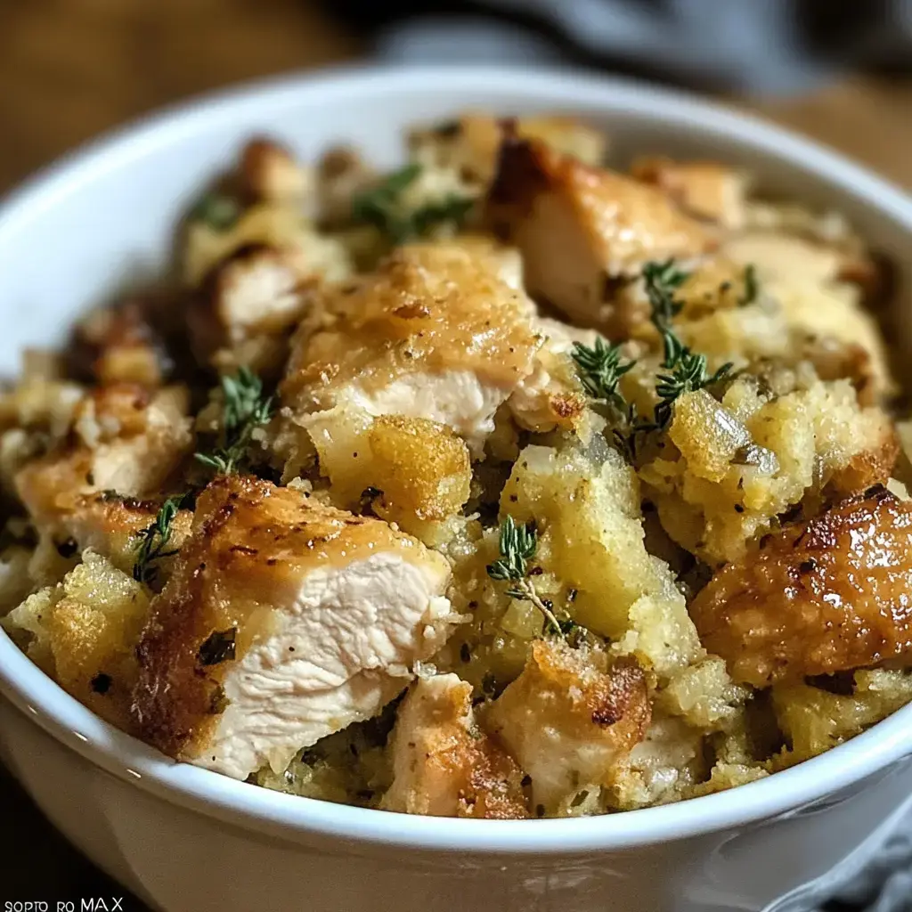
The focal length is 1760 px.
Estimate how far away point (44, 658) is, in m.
0.302
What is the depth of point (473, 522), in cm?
30.9
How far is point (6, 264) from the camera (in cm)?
38.5
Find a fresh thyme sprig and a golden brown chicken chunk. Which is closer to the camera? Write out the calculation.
Fresh thyme sprig: pixel (673, 345), depth ≈ 32.8 cm
Golden brown chicken chunk: pixel (281, 627), depth ≈ 27.9 cm
Compare the depths: 27.9 < 32.8
Closer to the camera: golden brown chicken chunk
